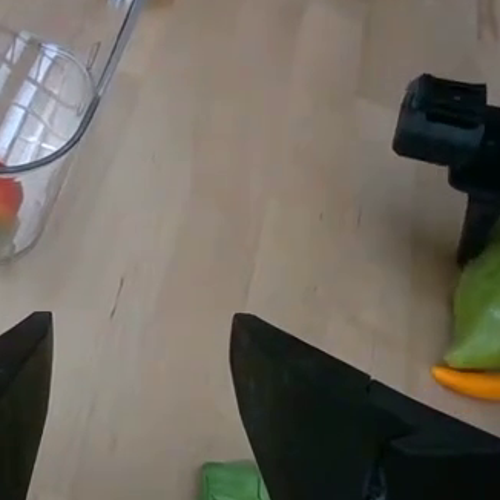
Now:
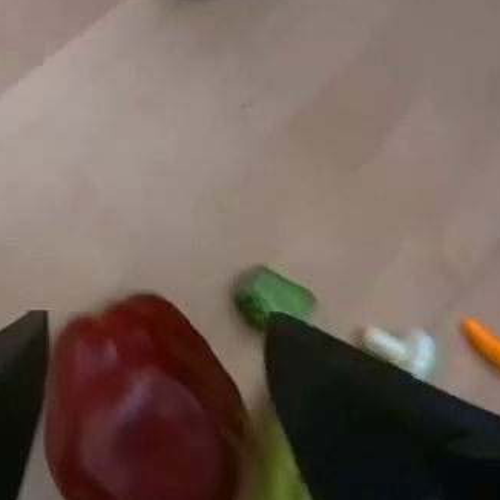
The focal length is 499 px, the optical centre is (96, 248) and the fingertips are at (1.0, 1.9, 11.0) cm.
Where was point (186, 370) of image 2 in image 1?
out of view
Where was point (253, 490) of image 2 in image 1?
out of view
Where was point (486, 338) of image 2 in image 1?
[454, 380]
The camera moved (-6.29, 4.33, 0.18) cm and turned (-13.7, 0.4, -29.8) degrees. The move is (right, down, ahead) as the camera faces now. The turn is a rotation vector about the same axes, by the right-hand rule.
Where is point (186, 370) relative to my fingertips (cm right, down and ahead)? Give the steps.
Same point in image 1: out of view, so can't triangulate
Estimated depth: about 16.6 cm
Right of the camera = (x - centre x) * depth / focal length = (186 - 96) * 16.6 / 499 = 3.0 cm
Down from the camera = (y - centre y) * depth / focal length = (370 - 248) * 16.6 / 499 = 4.1 cm
Offset = (right, down, depth) - fingertips = (3.0, 4.1, 16.6) - (1.0, 1.9, 11.0) = (2.0, 2.2, 5.6) cm
If I closed now, would that point be between the fingertips? no
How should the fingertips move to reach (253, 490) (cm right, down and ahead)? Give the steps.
Same point in image 1: out of view, so can't triangulate
Estimated depth: about 23.6 cm
Right of the camera = (x - centre x) * depth / focal length = (253 - 96) * 23.6 / 499 = 7.4 cm
Down from the camera = (y - centre y) * depth / focal length = (490 - 248) * 23.6 / 499 = 11.4 cm
Offset = (right, down, depth) - fingertips = (7.4, 11.4, 23.6) - (1.0, 1.9, 11.0) = (6.4, 9.5, 12.6) cm
If I closed now, would that point be between the fingertips? no
